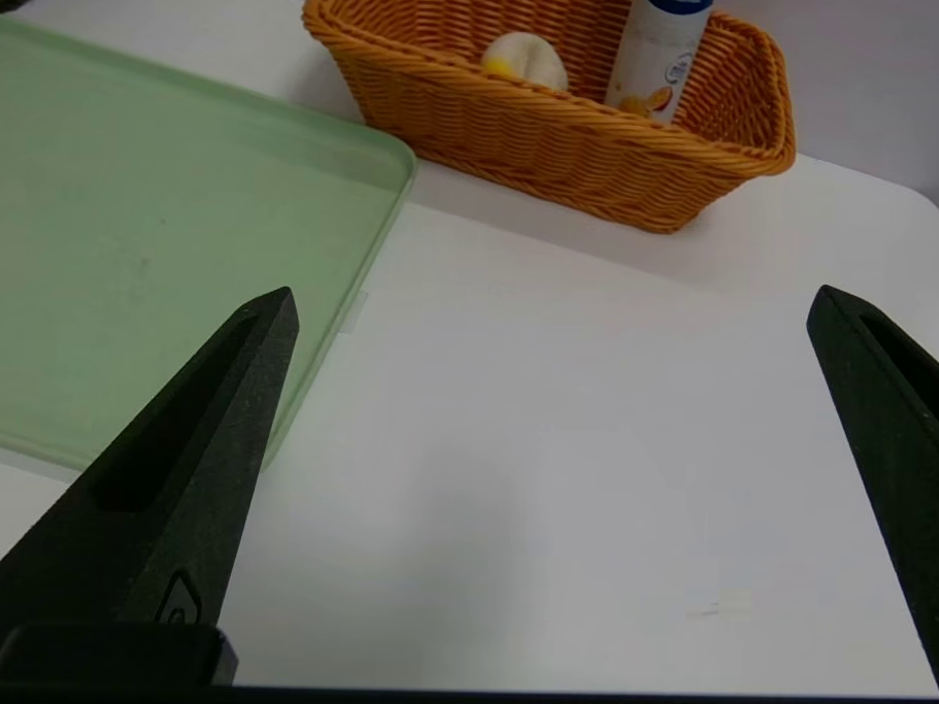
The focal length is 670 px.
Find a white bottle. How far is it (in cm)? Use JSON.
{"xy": [673, 40], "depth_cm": 41.5}
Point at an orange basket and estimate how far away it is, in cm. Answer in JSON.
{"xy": [407, 20], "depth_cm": 50.0}
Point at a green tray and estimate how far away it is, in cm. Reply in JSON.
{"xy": [81, 195], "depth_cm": 36.2}
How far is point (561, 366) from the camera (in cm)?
35.8
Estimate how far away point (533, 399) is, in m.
0.34
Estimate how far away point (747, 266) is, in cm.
44.9
